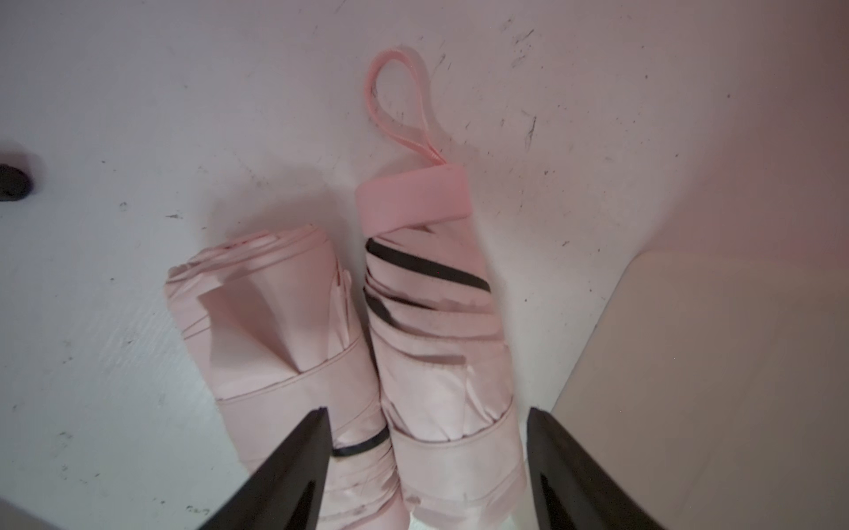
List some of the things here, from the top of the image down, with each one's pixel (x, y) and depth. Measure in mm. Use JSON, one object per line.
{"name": "pink folded umbrella", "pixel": [269, 322], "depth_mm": 114}
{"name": "pink folded umbrella", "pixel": [443, 356], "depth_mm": 126}

